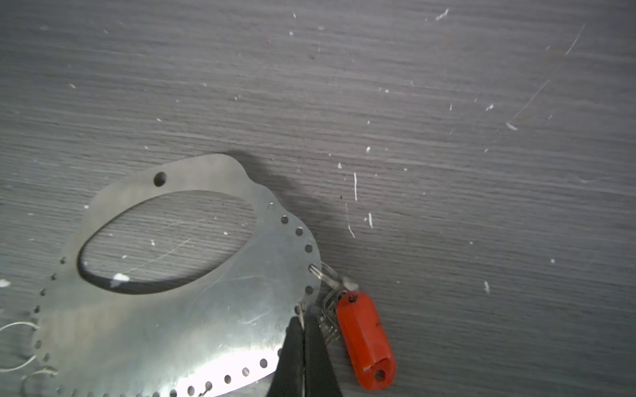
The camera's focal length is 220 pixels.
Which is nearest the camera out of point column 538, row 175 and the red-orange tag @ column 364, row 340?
The red-orange tag @ column 364, row 340 is in front.
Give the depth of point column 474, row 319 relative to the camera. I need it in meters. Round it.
0.12 m, roughly.
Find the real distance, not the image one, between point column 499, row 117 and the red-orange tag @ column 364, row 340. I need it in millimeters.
Roughly 154 mm.
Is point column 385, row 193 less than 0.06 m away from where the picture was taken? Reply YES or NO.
NO
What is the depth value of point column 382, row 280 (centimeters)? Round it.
About 13 cm from the camera.
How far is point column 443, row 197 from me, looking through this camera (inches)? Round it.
I'd say 5 in.
